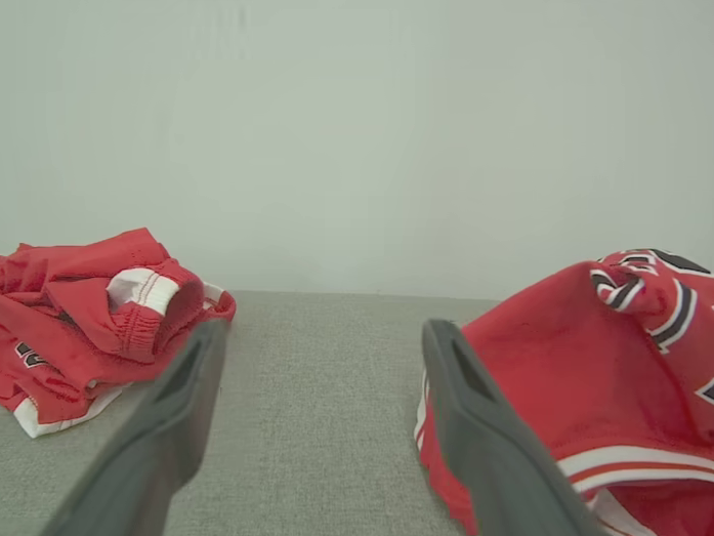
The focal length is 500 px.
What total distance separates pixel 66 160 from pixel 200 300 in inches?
13.07

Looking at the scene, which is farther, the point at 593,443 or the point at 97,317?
the point at 97,317

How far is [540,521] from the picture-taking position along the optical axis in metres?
0.06

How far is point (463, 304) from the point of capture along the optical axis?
1.564 ft

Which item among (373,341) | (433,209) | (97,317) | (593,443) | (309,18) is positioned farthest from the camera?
(433,209)

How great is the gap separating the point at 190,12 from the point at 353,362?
38.7 centimetres

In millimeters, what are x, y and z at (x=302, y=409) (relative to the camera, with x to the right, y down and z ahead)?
(-33, 88, 303)

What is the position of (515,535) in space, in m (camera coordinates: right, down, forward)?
(0.021, 0.036, 0.064)

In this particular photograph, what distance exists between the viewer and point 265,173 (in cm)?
56.5

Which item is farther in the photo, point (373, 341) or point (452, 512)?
point (373, 341)

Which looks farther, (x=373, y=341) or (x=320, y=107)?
(x=320, y=107)

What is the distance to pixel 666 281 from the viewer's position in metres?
0.20

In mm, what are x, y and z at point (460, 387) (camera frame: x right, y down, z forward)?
(18, 21, 87)

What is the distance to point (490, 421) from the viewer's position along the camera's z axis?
0.256 ft

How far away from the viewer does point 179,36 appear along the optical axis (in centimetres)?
50.9

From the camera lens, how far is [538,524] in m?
0.06

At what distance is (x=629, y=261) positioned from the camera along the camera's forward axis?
216mm

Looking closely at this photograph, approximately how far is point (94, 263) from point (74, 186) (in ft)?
0.98

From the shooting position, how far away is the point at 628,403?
0.21 m

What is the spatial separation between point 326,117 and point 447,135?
0.14 metres

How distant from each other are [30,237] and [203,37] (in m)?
0.30

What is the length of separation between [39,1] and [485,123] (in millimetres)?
471

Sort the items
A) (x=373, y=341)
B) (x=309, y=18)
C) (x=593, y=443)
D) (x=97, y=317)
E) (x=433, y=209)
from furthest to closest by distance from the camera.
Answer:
(x=433, y=209) → (x=309, y=18) → (x=373, y=341) → (x=97, y=317) → (x=593, y=443)
